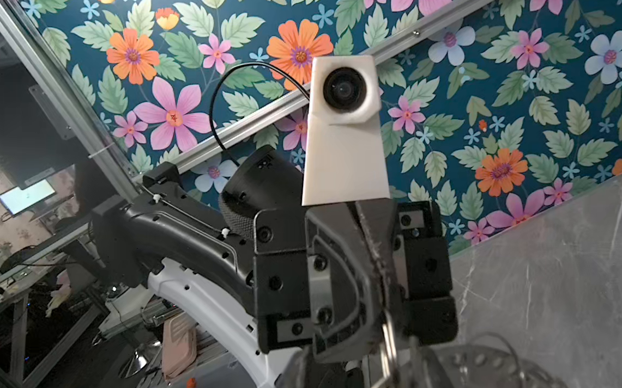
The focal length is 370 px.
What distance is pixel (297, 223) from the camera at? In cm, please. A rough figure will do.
19 centimeters.

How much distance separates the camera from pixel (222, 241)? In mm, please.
357 millimeters.

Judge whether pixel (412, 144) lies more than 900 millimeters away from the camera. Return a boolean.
False

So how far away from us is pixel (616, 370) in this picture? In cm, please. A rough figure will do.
39 centimeters.

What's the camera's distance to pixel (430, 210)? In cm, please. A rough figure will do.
21 centimeters.

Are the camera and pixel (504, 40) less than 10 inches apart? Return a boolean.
False

